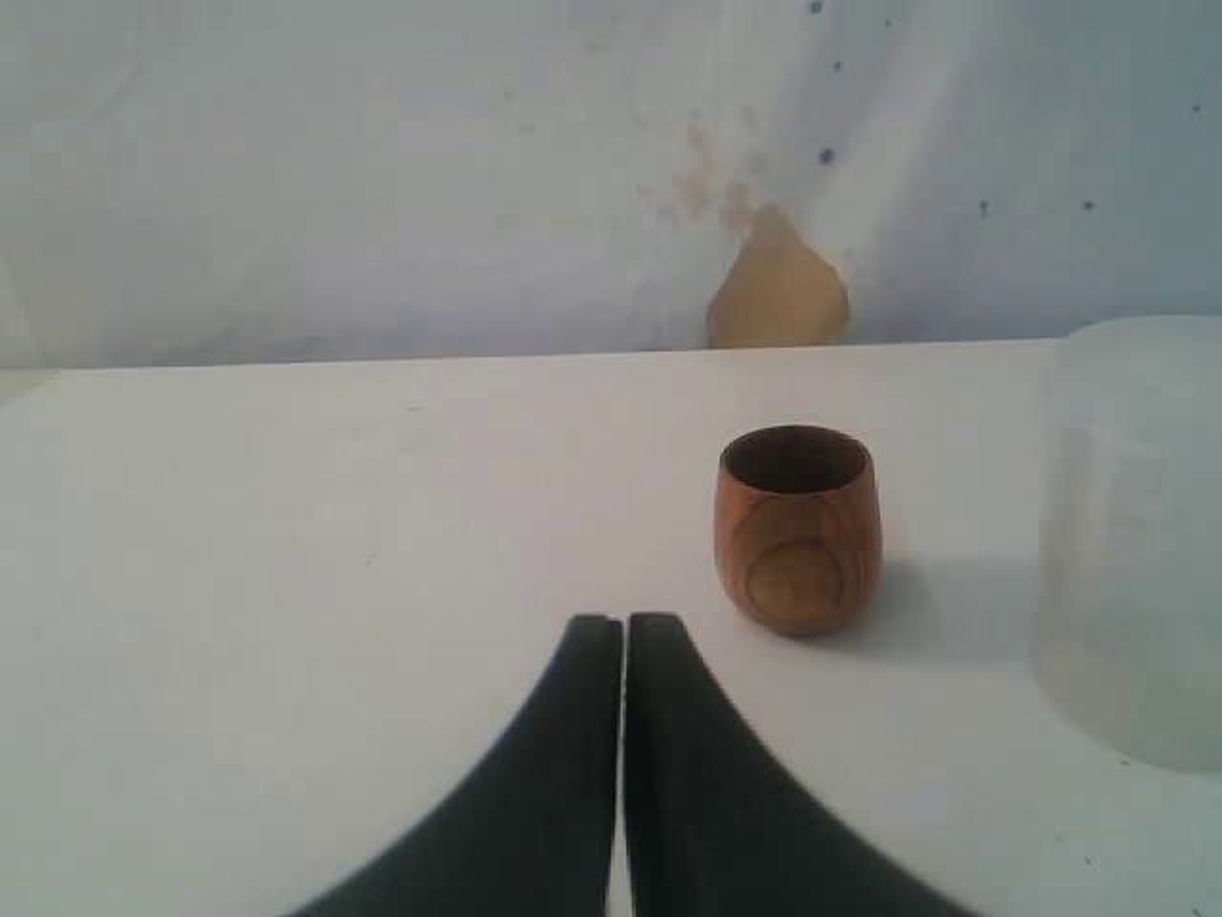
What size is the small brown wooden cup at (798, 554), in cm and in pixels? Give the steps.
True size ≈ 9.6 cm
Endpoints: (798, 426), (798, 635)
Apparent size = 635 - 426 = 209 px
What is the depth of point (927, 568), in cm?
46.2
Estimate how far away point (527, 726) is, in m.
0.088
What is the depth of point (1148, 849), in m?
0.313
